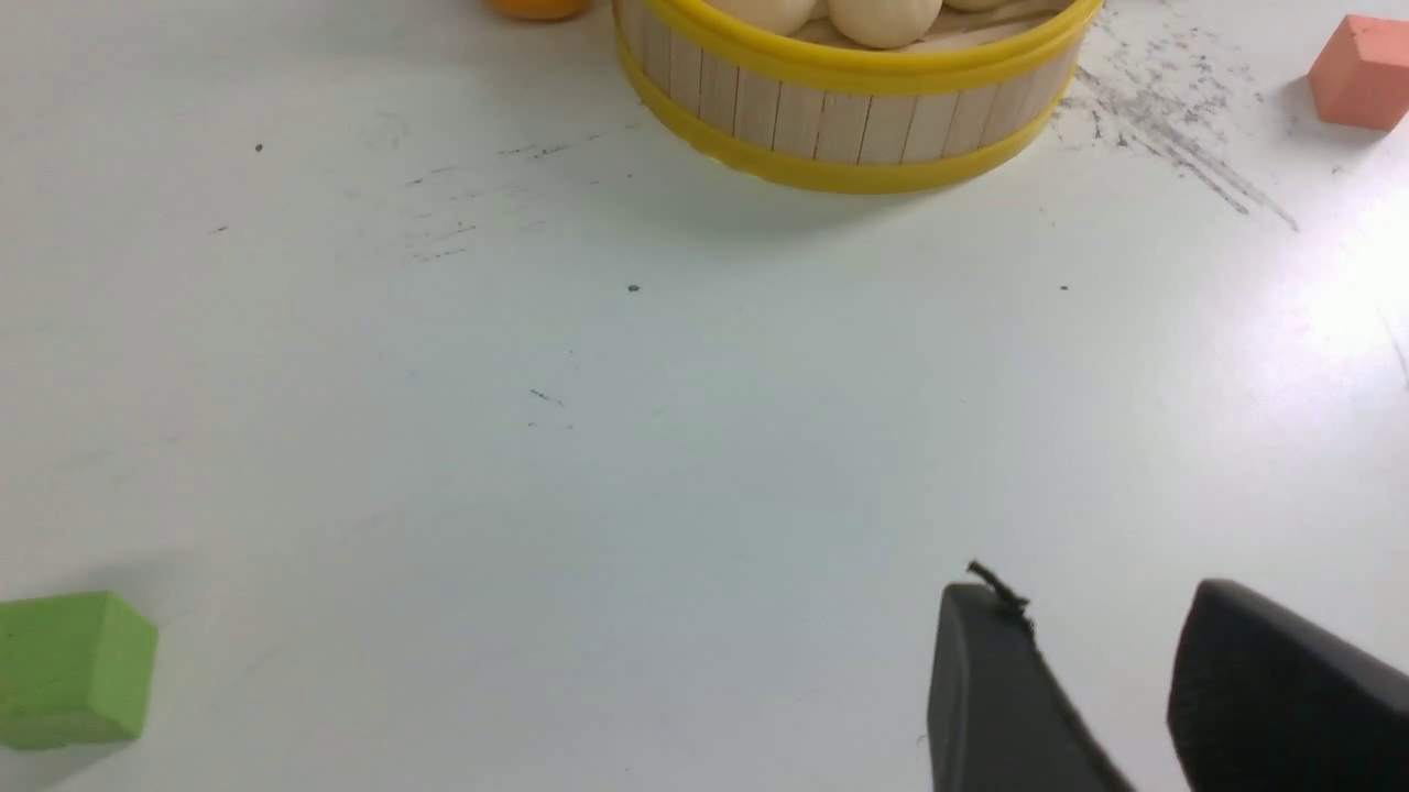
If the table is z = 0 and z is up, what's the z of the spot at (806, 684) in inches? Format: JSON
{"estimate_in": 0.0}
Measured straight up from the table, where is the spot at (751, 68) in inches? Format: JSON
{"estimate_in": 2.1}
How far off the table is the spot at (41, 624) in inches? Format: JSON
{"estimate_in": 1.3}
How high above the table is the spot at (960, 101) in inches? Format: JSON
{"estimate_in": 1.9}
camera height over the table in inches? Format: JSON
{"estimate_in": 12.2}
